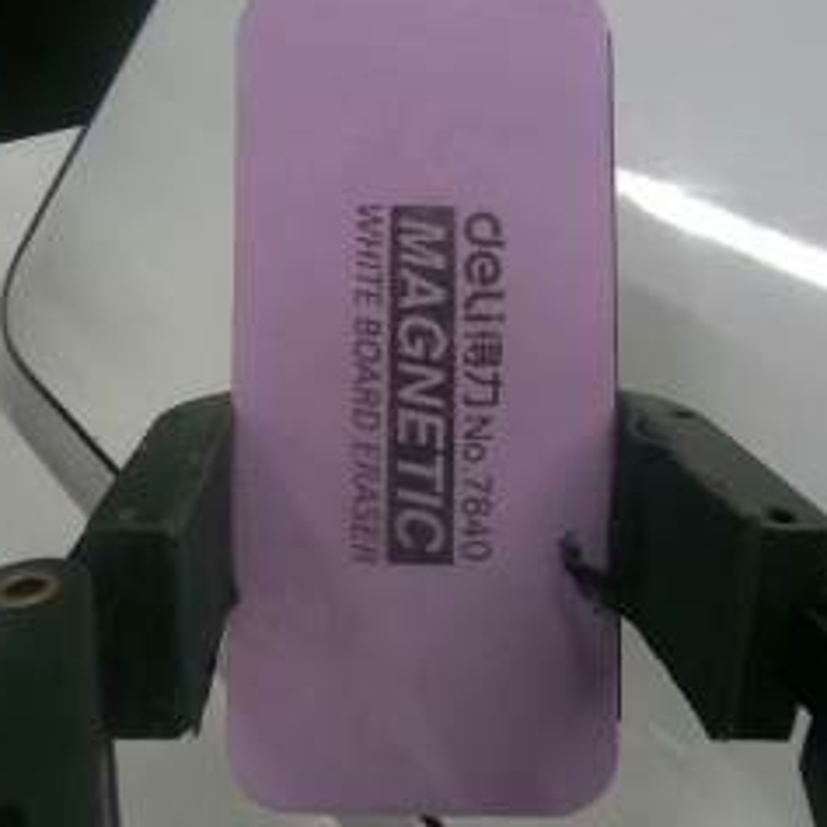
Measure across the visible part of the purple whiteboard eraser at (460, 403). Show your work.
Physical size ≈ 4.4 cm
Endpoints: (235, 403), (612, 403)
Apparent size = 612 - 235 = 377 px
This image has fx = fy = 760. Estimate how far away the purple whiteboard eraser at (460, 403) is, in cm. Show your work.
Depth = focal length × physical size / apparent size = 760 × 4.4 / 377 = 8.9 cm
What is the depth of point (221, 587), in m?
0.085
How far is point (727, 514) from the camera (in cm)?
6.9
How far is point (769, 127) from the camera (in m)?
0.153
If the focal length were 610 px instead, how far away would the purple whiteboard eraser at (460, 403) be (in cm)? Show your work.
Depth = focal length × physical size / apparent size = 610 × 4.4 / 377 = 7.1 cm
